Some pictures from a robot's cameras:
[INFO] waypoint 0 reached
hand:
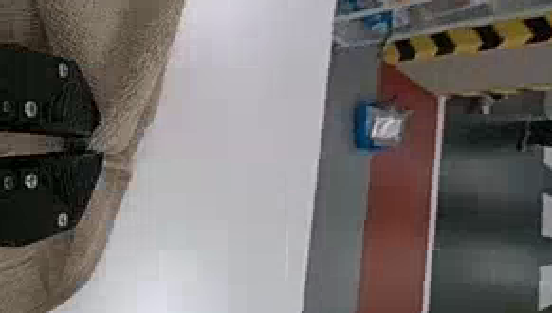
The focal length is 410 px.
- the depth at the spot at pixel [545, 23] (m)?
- 1.74m
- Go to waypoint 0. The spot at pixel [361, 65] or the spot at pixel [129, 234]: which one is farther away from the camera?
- the spot at pixel [361, 65]
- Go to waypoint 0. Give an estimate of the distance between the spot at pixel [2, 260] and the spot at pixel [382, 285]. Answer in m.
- 2.32m
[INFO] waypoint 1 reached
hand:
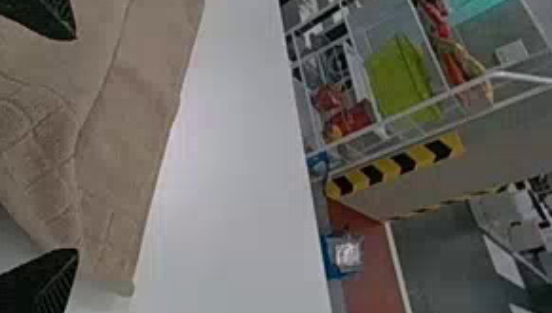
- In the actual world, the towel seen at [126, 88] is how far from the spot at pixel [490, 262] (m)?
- 6.40m
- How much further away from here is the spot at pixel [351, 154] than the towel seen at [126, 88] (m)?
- 1.42m
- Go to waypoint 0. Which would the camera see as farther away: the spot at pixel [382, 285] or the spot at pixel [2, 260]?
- the spot at pixel [382, 285]
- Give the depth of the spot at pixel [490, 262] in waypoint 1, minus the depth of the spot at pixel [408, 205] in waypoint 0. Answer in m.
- 3.29m
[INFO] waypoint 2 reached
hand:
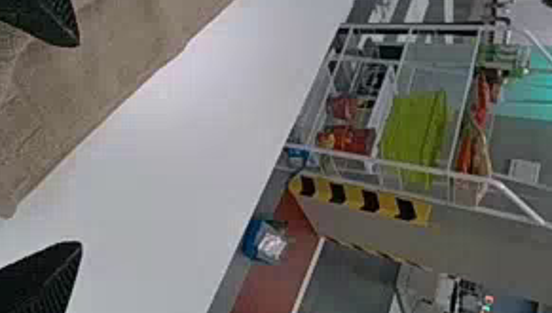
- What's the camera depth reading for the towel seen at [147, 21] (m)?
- 0.35m
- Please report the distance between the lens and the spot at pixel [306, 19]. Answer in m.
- 0.63m
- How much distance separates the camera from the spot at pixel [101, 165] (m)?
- 0.35m
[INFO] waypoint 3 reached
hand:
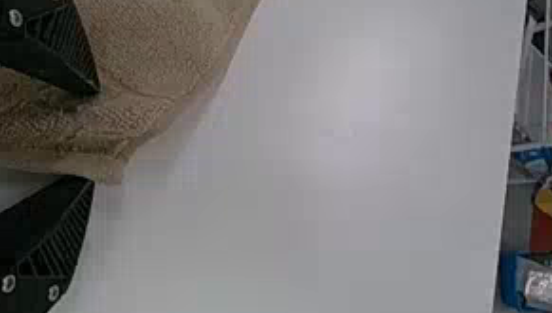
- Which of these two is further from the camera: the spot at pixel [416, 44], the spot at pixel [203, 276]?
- the spot at pixel [416, 44]
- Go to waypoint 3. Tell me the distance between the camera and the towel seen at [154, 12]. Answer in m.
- 0.21m
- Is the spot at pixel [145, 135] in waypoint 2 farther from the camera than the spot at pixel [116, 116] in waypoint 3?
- yes
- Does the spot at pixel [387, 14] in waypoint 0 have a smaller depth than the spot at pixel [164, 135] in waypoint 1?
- no
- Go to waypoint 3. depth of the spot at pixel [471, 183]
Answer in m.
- 0.35m
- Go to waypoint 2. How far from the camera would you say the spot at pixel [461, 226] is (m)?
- 2.12m
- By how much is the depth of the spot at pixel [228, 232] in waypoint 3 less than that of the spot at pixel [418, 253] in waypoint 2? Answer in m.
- 2.36m
